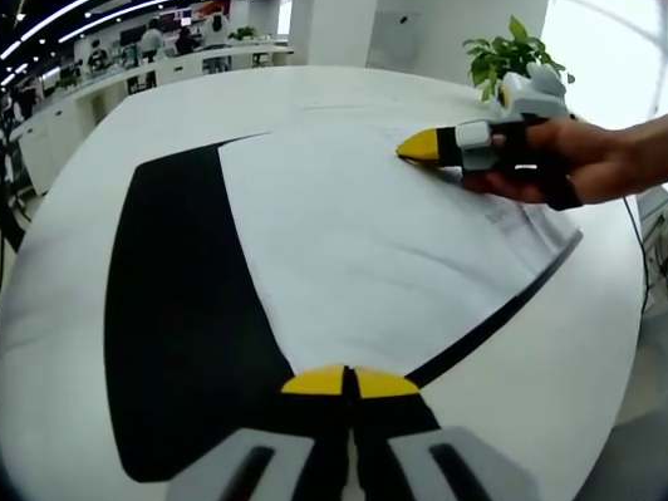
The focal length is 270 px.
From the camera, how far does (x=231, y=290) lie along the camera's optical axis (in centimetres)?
15.1

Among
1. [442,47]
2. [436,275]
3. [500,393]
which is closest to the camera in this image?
[500,393]

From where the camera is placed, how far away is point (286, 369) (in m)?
0.122

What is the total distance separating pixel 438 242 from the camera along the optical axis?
186 mm

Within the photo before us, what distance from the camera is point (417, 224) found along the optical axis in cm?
19.9

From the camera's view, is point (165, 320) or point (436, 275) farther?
point (436, 275)

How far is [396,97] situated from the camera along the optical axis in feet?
1.822

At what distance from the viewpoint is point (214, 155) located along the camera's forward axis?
26.7 centimetres

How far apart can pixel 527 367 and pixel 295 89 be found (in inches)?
24.53

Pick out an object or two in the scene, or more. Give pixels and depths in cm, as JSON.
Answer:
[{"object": "page", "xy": [357, 246], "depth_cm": 18.0}]

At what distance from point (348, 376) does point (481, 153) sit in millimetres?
211

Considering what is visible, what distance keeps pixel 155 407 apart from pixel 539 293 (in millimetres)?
276

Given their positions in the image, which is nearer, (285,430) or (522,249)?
(285,430)

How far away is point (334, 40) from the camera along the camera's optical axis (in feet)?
7.005

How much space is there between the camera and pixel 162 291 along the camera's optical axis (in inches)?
5.63

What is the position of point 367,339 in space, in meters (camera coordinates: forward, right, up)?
(0.133, 0.017, -0.047)

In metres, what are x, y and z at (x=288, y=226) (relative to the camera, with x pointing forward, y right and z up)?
(0.191, -0.033, 0.017)

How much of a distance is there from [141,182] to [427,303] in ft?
0.971
